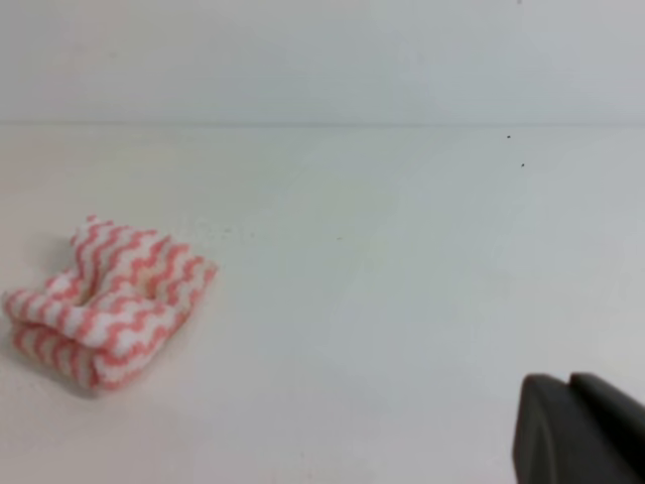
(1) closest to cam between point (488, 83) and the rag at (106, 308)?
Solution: rag at (106, 308)
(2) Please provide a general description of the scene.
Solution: A white cloth with wavy pinkish-red stripes rests on the left side of a plain, pale surface. The dark tips of a gripper are visible in the lower right corner, and the rest of the surface is largely empty apart from a few tiny dark specks.
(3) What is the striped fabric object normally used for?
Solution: Wiping or drying surfaces and dishes
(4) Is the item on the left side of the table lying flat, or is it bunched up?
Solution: It is loosely folded and bunched up.
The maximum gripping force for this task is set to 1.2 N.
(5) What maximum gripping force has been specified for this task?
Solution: 1.2 N
